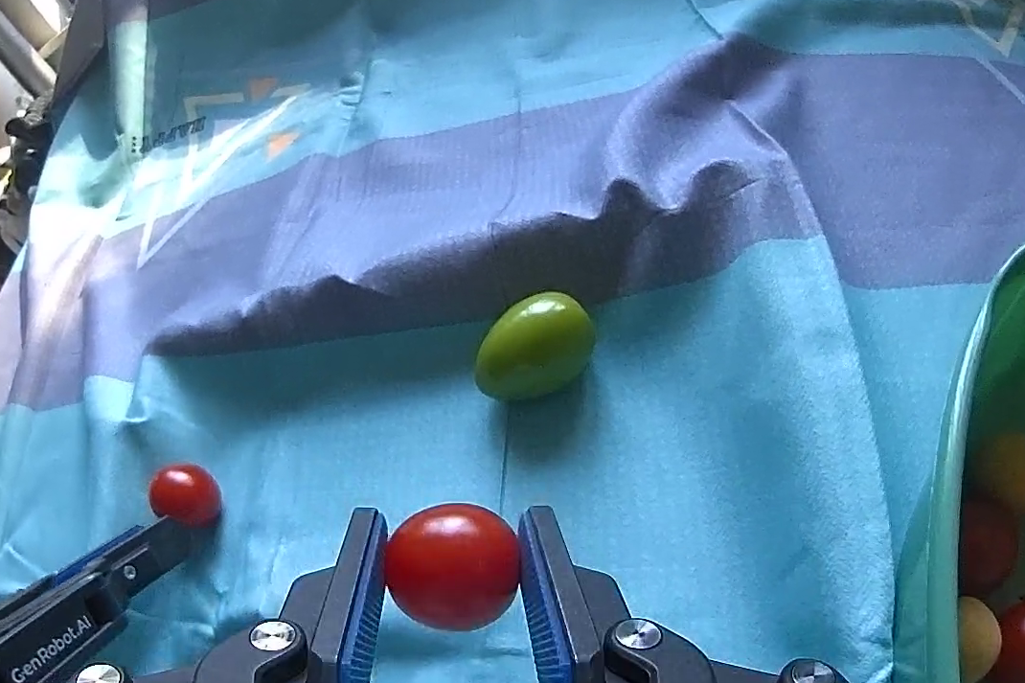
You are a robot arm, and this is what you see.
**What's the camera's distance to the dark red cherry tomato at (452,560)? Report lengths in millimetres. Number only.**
106

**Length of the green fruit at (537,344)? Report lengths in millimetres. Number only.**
45

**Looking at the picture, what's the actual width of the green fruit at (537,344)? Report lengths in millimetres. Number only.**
32

